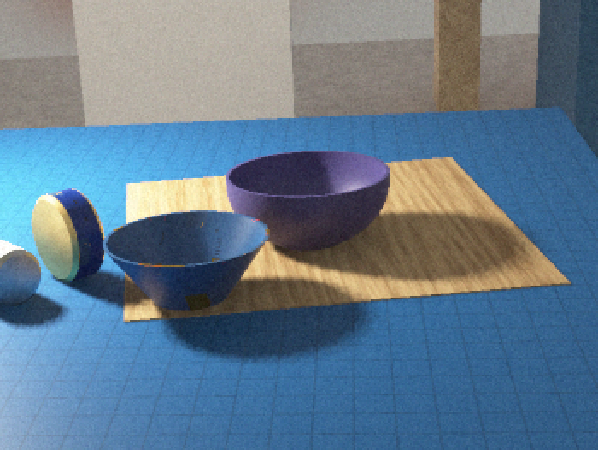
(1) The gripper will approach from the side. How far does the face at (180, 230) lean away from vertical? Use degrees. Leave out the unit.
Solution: 35
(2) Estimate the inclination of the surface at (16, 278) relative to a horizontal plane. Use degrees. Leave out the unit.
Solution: 90
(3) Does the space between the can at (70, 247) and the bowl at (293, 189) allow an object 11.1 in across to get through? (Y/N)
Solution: N.
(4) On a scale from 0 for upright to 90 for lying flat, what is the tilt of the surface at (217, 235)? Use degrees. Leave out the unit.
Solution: 35
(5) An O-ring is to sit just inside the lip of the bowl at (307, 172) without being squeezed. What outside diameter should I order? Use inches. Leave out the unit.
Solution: 6.1
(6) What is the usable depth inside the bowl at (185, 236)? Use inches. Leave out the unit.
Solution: 1.9
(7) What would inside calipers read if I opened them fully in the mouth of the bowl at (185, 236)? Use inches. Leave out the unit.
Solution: 5.6
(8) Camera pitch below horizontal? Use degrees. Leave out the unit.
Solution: 19
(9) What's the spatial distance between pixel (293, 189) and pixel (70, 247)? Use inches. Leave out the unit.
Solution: 10.8
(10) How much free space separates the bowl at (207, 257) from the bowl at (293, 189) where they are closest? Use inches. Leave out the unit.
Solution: 0.9
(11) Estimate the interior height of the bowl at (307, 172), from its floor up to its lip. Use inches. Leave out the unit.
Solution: 2.6
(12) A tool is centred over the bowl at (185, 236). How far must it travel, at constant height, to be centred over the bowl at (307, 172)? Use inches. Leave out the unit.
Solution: 7.0
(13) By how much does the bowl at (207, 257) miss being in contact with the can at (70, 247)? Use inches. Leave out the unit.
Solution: 0.7
